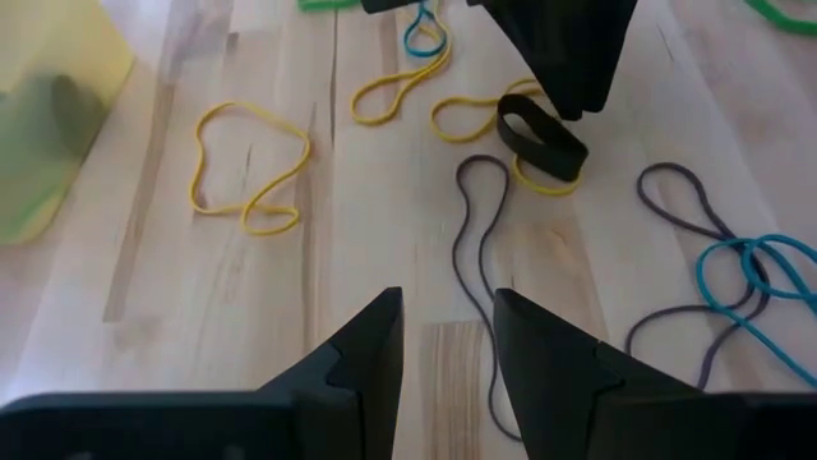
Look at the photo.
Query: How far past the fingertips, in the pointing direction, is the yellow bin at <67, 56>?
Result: ~8 inches
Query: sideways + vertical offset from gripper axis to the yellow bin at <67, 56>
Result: left by 9 inches, up by 3 inches
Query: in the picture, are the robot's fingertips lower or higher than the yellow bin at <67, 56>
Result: lower
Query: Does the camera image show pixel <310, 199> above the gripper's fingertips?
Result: yes
